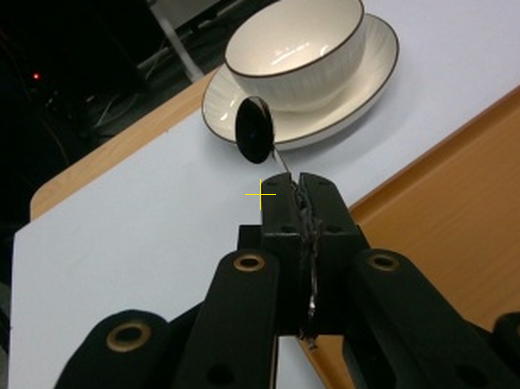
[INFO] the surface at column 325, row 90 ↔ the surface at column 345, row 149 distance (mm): 48
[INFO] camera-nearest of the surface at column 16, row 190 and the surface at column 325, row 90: surface at column 325, row 90
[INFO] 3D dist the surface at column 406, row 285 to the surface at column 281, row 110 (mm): 278
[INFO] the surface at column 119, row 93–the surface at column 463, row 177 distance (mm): 1785
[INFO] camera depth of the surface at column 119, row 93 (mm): 1753
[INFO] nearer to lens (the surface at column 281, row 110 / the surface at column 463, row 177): surface at column 463, row 177
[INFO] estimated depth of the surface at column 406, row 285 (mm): 67
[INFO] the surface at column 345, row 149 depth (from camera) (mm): 288
